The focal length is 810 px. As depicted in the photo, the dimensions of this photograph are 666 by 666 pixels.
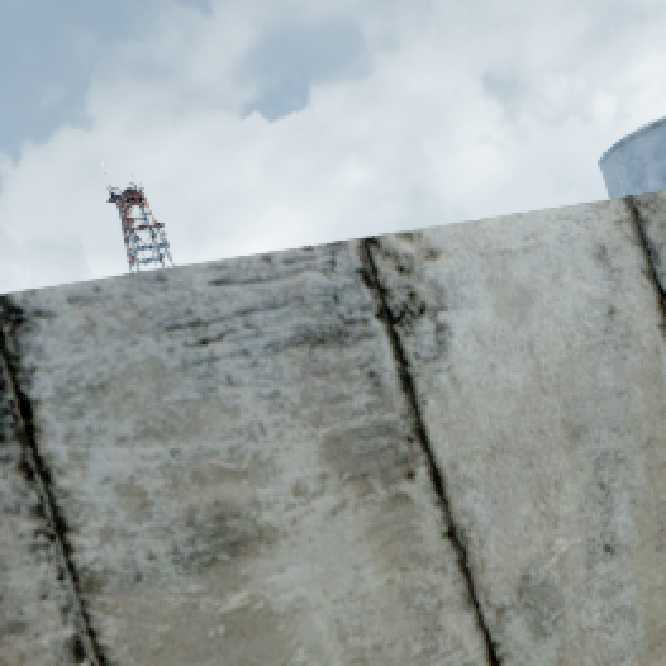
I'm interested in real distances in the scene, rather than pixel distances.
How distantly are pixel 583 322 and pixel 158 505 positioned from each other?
5.73 feet

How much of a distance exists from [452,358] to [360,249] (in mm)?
471

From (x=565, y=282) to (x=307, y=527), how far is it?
1.40m

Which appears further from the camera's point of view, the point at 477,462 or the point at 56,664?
the point at 477,462

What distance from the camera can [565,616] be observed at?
270cm

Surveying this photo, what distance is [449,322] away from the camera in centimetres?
286

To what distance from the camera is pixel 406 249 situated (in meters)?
2.87

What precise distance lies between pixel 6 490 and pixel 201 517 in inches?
21.2

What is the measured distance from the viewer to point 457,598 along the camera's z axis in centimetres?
254

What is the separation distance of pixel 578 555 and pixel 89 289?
6.07 ft

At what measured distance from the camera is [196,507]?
226 centimetres

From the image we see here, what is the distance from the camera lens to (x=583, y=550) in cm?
282

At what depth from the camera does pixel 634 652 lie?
2.78 metres

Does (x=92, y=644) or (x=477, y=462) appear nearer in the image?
(x=92, y=644)

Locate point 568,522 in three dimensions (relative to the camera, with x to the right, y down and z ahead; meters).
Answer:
(0.82, 0.68, 2.83)

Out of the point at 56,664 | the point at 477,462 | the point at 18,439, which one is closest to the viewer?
the point at 56,664

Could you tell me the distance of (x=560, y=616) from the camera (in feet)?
8.83

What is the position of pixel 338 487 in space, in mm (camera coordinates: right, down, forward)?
(13, 488, 2477)

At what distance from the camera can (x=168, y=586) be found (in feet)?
7.04

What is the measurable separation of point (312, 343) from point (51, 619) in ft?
3.77

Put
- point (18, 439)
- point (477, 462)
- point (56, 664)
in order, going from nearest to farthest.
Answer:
point (56, 664)
point (18, 439)
point (477, 462)

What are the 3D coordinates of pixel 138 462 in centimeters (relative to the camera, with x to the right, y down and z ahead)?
(-55, 37, 223)
